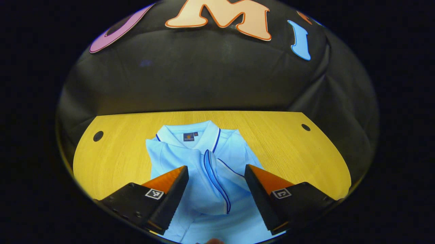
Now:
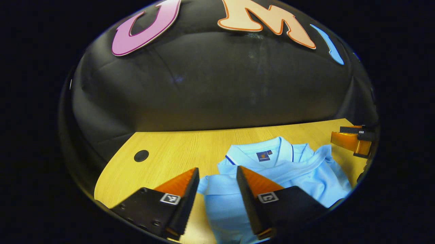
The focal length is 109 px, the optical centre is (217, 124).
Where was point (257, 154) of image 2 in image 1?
[184, 134]
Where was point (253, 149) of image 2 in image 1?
[182, 129]
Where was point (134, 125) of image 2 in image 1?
[96, 110]
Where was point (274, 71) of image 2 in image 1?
[209, 60]
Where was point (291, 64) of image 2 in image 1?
[231, 54]
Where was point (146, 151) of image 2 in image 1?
[102, 132]
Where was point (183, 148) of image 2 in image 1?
[128, 129]
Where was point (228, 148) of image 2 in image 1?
[160, 128]
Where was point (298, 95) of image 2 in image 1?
[236, 83]
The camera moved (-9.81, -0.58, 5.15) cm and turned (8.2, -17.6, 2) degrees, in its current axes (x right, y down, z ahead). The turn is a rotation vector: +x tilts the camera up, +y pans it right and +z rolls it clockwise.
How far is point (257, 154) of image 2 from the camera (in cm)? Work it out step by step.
In image 1: (184, 134)
Lens distortion: too large to triangulate
Estimated depth: about 24.6 cm
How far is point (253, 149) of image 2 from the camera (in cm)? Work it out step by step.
In image 1: (182, 129)
Lens distortion: too large to triangulate
Estimated depth: about 26.0 cm
